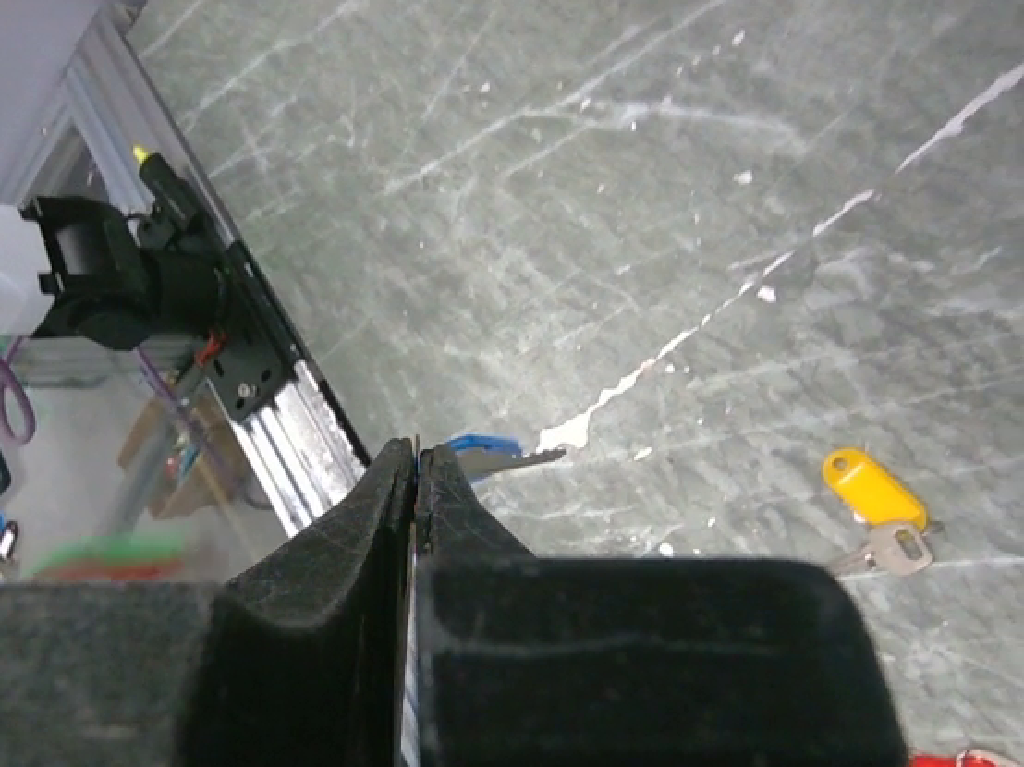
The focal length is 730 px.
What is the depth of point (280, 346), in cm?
52.8
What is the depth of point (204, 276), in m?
0.532
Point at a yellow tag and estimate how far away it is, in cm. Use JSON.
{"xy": [862, 483], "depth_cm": 33.3}
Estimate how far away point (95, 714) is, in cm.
3.0
